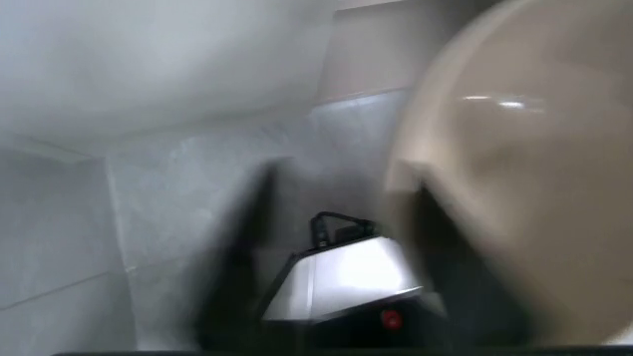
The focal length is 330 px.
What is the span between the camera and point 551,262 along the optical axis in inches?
5.81

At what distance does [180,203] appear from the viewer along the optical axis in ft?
2.193

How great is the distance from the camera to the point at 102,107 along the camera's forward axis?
1.234 feet

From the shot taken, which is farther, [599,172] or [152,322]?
[152,322]

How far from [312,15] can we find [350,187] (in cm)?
46.1

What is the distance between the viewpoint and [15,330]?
0.377 meters

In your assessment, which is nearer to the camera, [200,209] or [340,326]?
[340,326]

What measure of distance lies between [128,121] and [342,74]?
37.0 centimetres

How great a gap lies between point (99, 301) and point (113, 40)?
1.564ft

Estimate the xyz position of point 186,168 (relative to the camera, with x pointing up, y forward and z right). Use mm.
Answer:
(21, 676, -270)

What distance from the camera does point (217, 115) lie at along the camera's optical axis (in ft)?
1.664

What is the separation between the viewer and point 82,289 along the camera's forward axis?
507 mm

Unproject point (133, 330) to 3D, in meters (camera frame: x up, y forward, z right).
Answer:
(-0.301, 0.631, -0.362)

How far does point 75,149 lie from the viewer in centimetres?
49.4

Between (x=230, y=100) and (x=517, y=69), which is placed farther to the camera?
(x=230, y=100)

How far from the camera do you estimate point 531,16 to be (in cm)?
12.4

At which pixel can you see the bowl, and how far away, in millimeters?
(536, 149), 155 millimeters

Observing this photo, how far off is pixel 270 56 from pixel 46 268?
421mm
